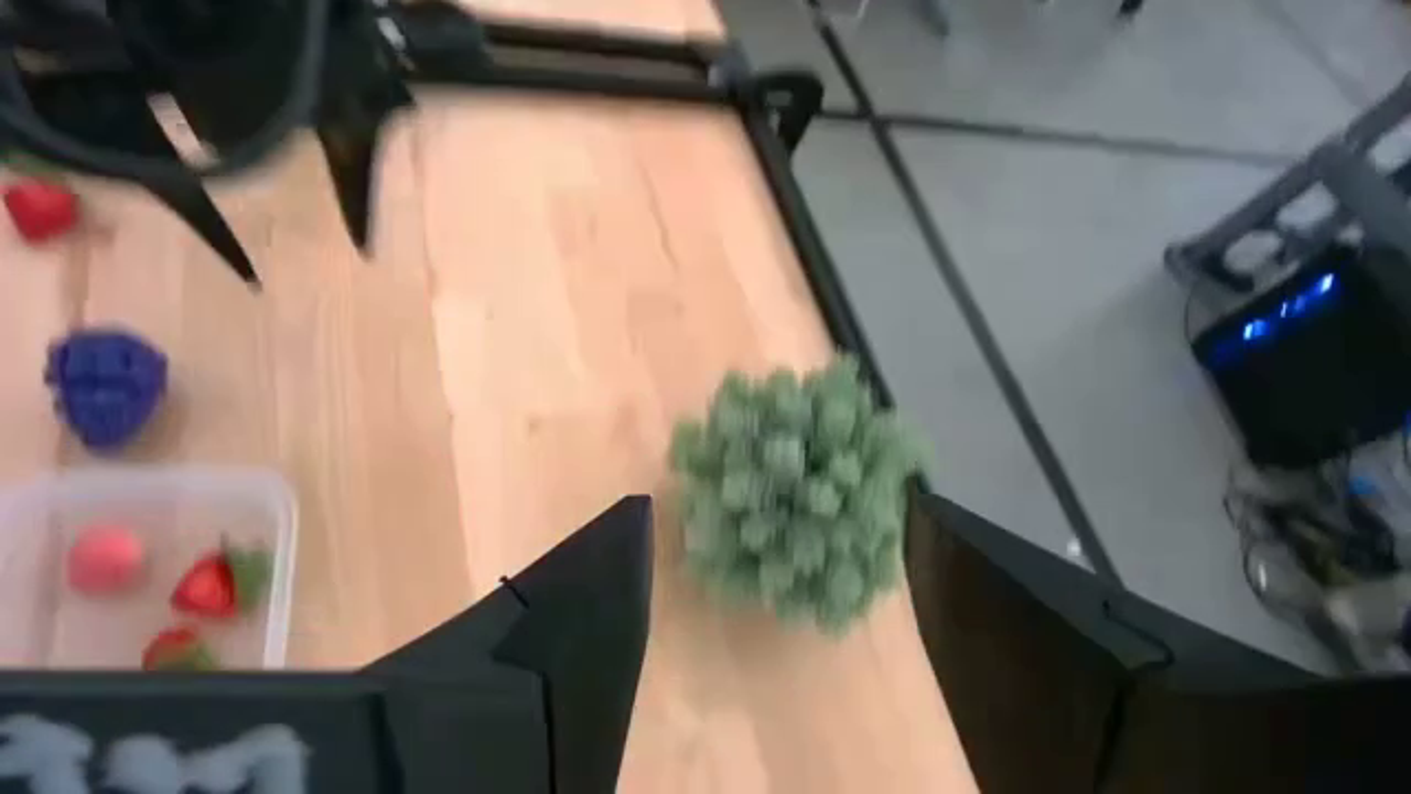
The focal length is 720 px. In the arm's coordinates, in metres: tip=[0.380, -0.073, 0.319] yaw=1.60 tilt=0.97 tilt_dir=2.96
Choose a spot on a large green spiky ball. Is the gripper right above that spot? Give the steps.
Large green spiky ball: pixel (796, 462)
Where the gripper would land: (543, 765)
Error right in the image ≈ 0.094 m
Error up in the image ≈ 0.125 m
Image right, in the arm's axes = (cos(yaw), sin(yaw)) = (cos(1.60), sin(1.60)) = (-0.029, 1.000)
Image up, in the arm's axes = (-sin(yaw), cos(yaw)) = (-1.000, -0.029)
Move = error right * image right + error up * image up = 0.094 * (-0.029, 1.000) + 0.125 * (-1.000, -0.029) = (-0.128, 0.090) m
Goal = tip + move = (0.380, -0.073) + (-0.128, 0.090) = (0.252, 0.017) m
Length of the move = sqrt((-0.128)^2 + 0.090^2) = 0.156 m
Lined up (within 0.02 m)? 0.156 >= 0.02, so no
